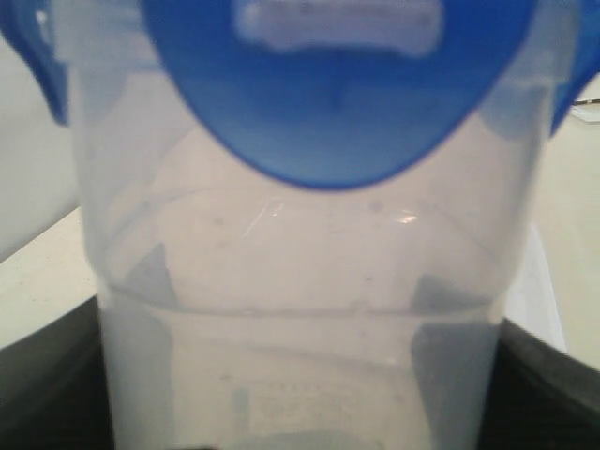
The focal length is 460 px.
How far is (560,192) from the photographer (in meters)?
0.456

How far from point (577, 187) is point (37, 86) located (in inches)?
21.75

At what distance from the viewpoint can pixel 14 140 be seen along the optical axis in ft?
1.492

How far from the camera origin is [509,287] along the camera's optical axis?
341mm

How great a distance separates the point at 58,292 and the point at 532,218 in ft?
1.370

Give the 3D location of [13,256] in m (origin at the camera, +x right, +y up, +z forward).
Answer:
(-0.274, -0.050, 0.449)

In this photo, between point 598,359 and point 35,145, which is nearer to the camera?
point 598,359

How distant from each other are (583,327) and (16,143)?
0.506m

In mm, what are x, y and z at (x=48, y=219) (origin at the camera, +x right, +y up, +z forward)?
(-268, -17, 500)

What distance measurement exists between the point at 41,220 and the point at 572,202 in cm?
53.1

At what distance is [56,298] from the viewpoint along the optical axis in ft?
1.261

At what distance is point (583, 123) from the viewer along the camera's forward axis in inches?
23.68

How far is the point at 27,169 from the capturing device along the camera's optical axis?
1.545 ft

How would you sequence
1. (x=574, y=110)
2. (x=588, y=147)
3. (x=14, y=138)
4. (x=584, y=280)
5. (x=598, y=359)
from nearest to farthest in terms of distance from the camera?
1. (x=598, y=359)
2. (x=584, y=280)
3. (x=14, y=138)
4. (x=588, y=147)
5. (x=574, y=110)

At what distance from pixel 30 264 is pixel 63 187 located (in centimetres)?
11.4

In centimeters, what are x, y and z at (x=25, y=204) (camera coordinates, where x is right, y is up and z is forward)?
(-27.5, -0.1, 47.1)

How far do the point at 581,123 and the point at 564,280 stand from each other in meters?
0.349

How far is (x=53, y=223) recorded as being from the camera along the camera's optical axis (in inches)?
19.98

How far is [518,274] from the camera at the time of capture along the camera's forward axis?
0.353 metres

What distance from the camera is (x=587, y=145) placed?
21.35 inches

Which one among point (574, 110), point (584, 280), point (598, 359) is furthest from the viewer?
point (574, 110)

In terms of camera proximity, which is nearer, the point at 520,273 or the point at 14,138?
the point at 520,273
